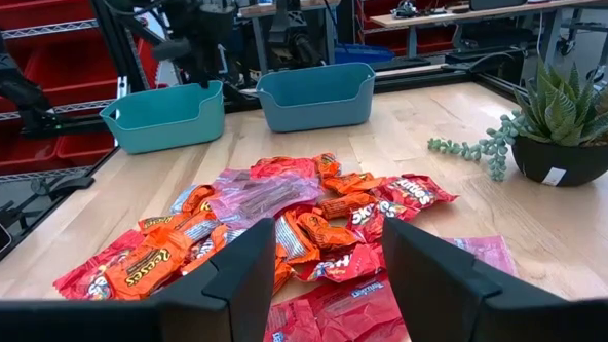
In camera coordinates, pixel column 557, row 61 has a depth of 149.2 inches.
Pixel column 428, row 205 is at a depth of 13.4 inches.
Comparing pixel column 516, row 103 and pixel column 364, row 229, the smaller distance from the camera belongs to pixel column 364, row 229.
